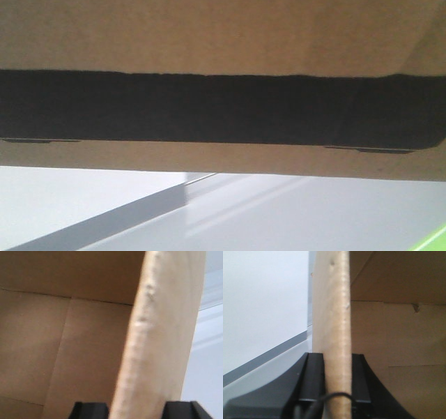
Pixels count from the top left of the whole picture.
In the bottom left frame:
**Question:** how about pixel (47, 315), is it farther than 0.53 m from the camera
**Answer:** No

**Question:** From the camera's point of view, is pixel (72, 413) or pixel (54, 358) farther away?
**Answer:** Pixel (54, 358)

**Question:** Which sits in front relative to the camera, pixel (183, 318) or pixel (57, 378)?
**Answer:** Pixel (183, 318)

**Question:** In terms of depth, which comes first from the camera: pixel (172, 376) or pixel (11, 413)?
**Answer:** Pixel (172, 376)

